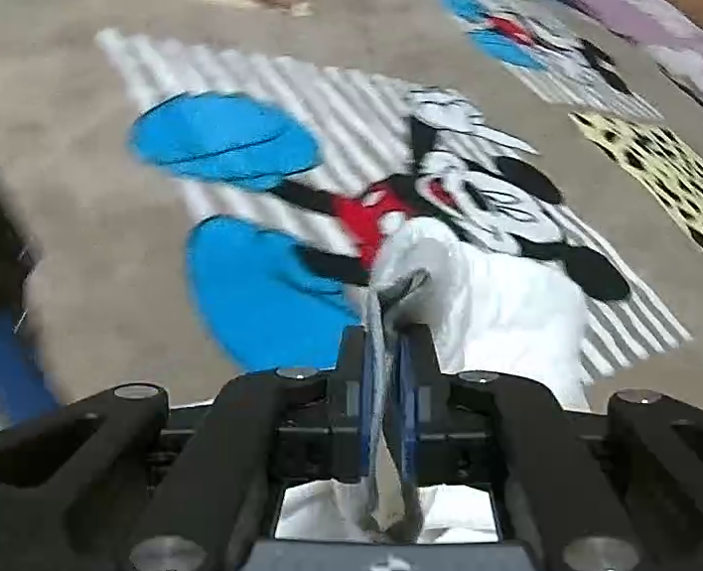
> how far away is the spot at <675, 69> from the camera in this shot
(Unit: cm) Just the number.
117.2
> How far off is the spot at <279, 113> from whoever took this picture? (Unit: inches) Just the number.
17.6
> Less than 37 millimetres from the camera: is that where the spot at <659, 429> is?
no
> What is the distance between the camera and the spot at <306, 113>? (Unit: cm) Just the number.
46.5
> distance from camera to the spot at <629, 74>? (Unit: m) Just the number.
1.029
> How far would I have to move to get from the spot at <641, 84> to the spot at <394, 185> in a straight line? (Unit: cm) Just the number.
73.8
